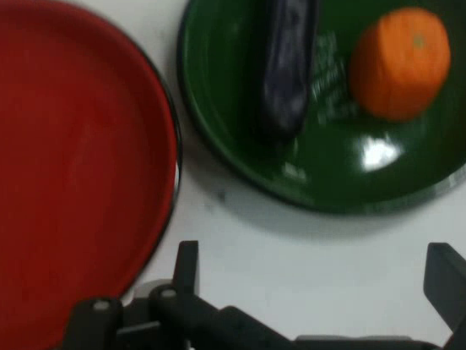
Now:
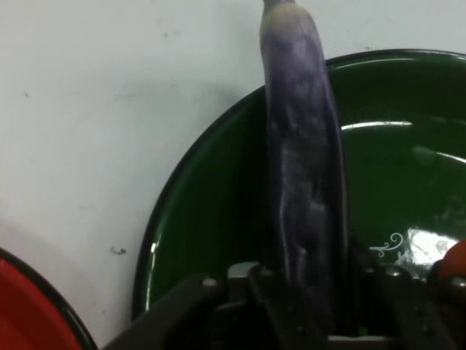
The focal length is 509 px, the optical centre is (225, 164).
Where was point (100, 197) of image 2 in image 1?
[146, 4]
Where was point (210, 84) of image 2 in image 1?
out of view
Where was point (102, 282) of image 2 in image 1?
[148, 53]
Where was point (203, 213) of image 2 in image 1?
[216, 10]
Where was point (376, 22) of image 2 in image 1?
out of view
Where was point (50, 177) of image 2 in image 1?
out of view
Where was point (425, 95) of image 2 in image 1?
out of view
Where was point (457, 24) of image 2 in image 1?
out of view
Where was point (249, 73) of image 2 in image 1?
out of view
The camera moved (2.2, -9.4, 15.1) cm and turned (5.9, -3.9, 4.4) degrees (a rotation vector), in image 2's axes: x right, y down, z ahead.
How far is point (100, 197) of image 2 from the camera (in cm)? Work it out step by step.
Match in image 1: (146, 4)
Lens distortion: small
Without the rotation = (146, 4) rotated by (-5.9, 3.9, -4.4) degrees = (173, 66)
Disparity in y = 66 - 197 = -131 px
Pixels from centre = 66 - 164 = -98 px
Depth = (focal length * move down - pixels from centre * move ahead) / disparity = (509 * (-9.4) - (-98) * 15.1) / (-131) = (-4784.6 - (-1479.8)) / (-131) = -3304.8 / (-131) = 25.2 cm
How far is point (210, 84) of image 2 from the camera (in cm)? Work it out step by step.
Match in image 1: out of view, so can't triangulate
Depth by eye ~ 27.5 cm
